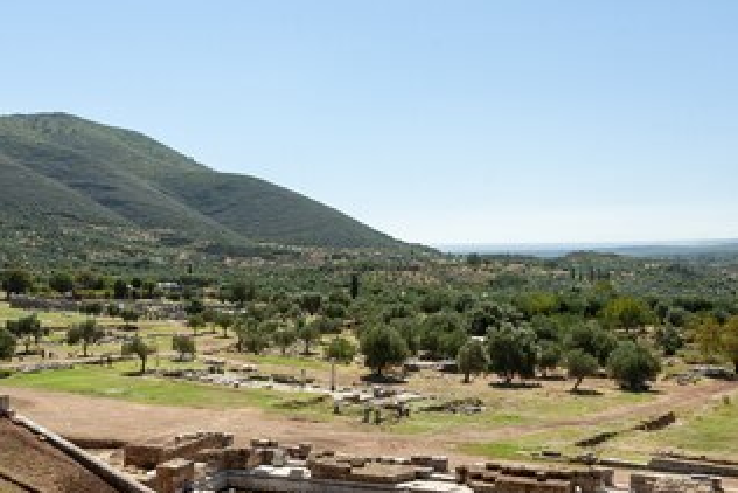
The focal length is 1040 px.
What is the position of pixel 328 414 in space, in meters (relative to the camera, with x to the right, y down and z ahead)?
(-2.76, 11.32, 69.36)

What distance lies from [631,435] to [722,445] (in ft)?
18.0

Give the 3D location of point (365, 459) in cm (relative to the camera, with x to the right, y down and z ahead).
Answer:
(-18, 1019, 4936)

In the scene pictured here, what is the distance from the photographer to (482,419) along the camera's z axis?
69.5m

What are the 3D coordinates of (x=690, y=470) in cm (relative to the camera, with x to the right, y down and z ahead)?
(1631, 1146, 5333)

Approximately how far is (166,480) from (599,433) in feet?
98.8

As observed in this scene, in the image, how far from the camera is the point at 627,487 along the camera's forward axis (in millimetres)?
47835

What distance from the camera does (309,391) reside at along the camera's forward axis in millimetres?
79061

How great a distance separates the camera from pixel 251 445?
5351cm

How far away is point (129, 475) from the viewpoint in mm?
45546

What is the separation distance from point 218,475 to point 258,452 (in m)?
2.51

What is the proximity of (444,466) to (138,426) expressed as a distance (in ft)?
71.2

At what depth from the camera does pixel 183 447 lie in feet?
162

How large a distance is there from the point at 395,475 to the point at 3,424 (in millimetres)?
17473

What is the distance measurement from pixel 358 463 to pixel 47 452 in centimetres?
1423

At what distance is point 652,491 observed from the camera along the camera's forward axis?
43405mm

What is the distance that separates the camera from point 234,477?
4872cm

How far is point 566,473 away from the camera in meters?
45.4
